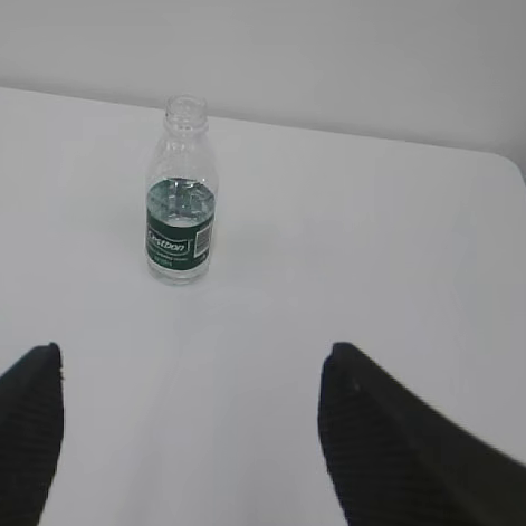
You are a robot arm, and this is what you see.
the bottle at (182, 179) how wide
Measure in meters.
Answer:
Best guess: 0.056 m.
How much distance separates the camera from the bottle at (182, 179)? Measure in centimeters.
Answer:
About 41.4 cm from the camera.
